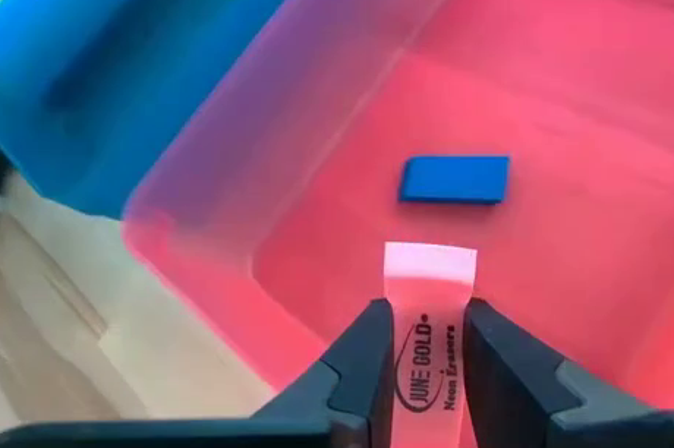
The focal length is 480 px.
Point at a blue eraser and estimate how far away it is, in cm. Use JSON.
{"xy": [444, 179], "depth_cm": 21.0}
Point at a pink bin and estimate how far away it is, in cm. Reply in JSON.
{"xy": [649, 84], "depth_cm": 20.4}
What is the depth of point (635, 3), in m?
0.221
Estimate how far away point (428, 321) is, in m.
0.099
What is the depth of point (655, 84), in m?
0.203
